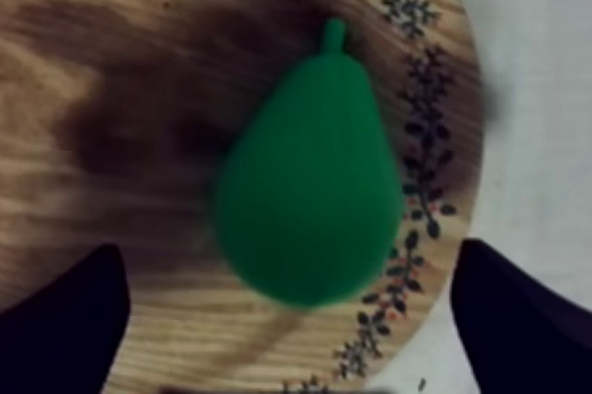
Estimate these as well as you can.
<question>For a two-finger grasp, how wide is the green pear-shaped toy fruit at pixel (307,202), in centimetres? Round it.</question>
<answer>Best guess: 5 cm.</answer>
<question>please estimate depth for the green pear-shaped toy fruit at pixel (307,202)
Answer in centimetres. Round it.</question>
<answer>Around 15 cm.</answer>
